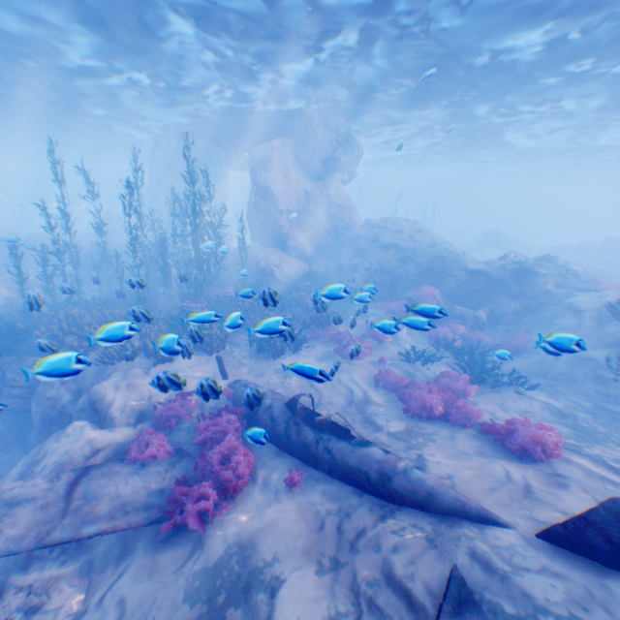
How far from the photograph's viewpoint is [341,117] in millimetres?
23703

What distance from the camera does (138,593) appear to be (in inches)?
191

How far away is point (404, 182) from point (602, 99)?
5354cm

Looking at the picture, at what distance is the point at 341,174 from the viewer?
82.5ft

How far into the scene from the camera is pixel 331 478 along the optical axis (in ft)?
21.5

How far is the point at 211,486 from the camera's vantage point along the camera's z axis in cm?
628

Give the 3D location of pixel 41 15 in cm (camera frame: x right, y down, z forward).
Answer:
(-1059, -1158, 1221)

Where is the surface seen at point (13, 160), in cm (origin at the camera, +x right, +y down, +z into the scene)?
(-5558, -2802, 5803)

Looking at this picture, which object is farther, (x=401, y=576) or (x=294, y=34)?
(x=294, y=34)

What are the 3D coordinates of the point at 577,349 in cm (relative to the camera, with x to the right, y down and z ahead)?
(415, 61, 481)

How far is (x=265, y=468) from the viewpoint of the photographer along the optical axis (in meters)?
7.08

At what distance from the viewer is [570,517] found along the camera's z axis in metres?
4.02

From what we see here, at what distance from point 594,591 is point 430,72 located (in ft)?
48.7

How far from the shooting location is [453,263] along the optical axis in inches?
698

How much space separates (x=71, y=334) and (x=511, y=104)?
1076 inches

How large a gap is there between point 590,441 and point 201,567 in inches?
361

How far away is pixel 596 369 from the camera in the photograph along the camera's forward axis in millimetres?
11281

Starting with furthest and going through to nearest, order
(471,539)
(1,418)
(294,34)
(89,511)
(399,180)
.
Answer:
(399,180) → (294,34) → (1,418) → (89,511) → (471,539)

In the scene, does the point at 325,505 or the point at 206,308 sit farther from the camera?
the point at 206,308

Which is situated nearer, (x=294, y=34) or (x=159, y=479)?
(x=159, y=479)

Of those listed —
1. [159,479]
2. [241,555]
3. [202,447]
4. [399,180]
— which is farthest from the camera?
[399,180]

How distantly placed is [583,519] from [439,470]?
106 inches

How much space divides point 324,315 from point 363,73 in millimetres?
12692
